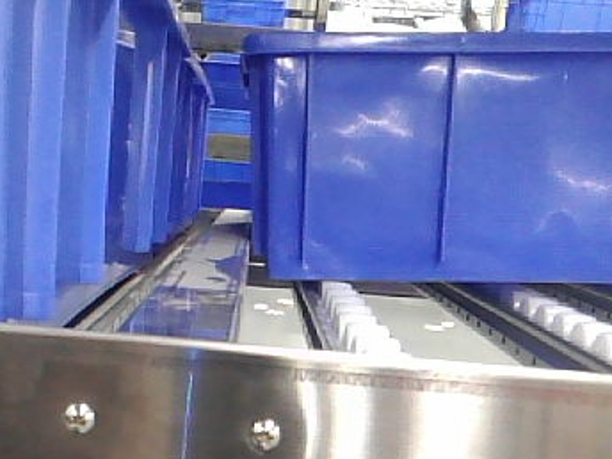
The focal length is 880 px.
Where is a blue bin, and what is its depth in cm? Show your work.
Position in the image: (484, 155)
Opposite edges: (519, 280), (521, 35)
Size in the image = √((521 - 519)² + (280 - 35)²) = 245 px
Physical size ≈ 16.8 cm
Depth = focal length × physical size / size in the image = 880 × 16.8 / 245 = 60.3 cm
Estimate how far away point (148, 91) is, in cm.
56.0
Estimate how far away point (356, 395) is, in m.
0.258
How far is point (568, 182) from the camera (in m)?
0.621
